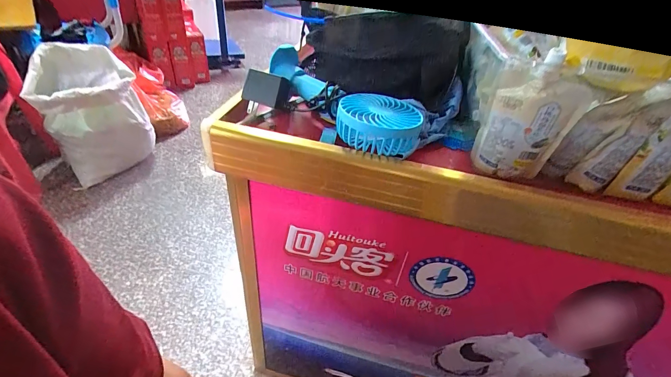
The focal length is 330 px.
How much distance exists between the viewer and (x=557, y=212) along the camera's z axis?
0.359 meters

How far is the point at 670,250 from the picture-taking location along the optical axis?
1.173ft

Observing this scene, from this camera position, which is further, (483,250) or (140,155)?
(140,155)

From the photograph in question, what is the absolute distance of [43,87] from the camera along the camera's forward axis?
3.522 ft

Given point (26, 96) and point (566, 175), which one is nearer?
point (566, 175)

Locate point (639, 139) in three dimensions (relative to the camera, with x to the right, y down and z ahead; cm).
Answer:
(31.9, -5.2, 34.9)

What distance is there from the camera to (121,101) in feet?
3.797

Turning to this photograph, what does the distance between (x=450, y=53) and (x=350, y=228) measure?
0.961 feet

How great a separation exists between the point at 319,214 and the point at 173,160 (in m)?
1.122

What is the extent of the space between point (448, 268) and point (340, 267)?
0.161 m

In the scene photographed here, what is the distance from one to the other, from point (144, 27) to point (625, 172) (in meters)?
1.900

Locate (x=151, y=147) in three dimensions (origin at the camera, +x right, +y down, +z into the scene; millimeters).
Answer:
(-711, -159, 1281)

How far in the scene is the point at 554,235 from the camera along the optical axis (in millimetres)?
379

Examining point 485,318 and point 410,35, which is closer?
point 410,35

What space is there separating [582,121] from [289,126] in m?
0.357

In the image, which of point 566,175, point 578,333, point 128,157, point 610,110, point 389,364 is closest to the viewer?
point 610,110

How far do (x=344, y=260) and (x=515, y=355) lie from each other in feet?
1.070

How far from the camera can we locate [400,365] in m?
0.658

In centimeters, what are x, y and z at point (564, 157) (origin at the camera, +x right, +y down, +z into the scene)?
(27.0, -3.7, 39.3)

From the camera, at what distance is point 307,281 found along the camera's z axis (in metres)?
0.563

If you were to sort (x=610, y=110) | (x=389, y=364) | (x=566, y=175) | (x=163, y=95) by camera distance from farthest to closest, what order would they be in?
(x=163, y=95)
(x=389, y=364)
(x=566, y=175)
(x=610, y=110)

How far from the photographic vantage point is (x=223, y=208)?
1.221m

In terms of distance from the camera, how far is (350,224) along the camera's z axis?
1.498 ft
